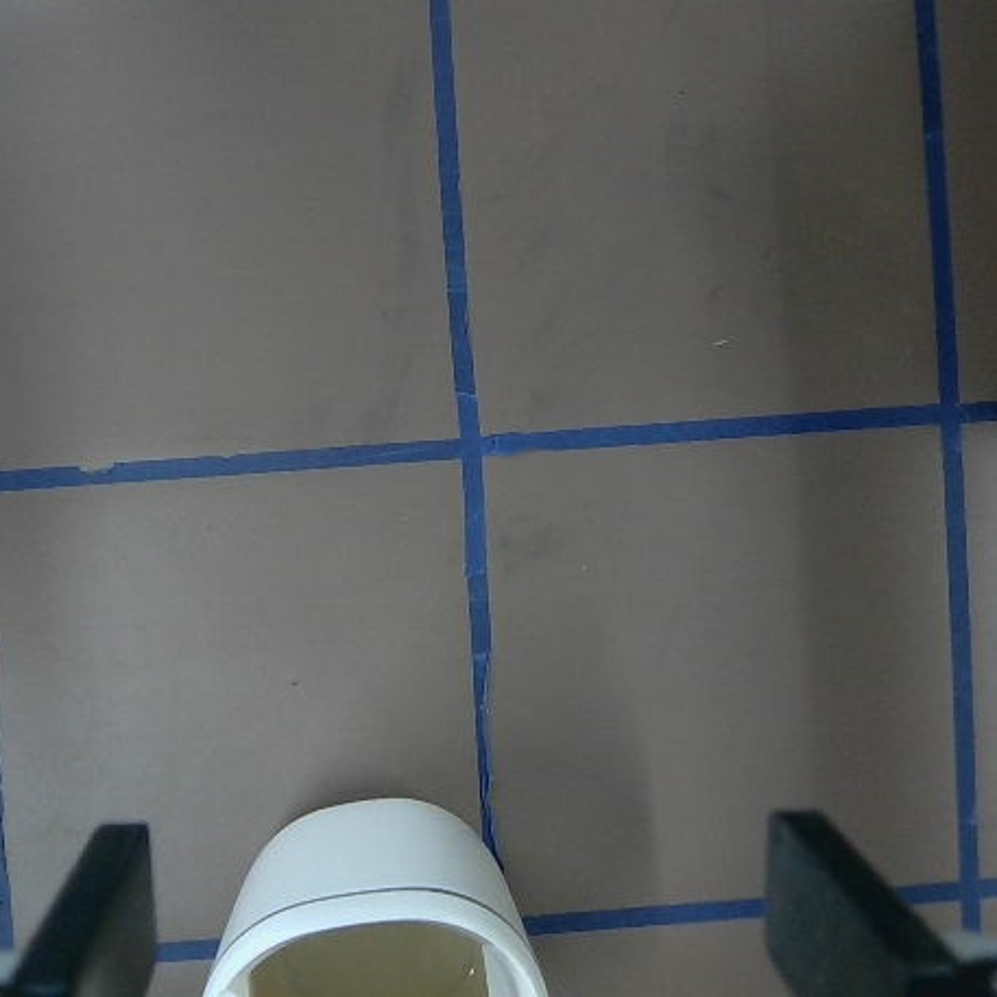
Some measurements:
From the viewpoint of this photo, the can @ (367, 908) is 14.8 inches away.
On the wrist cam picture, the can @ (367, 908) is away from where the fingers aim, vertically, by 4.8 inches down.
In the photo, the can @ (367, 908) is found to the left of the gripper.
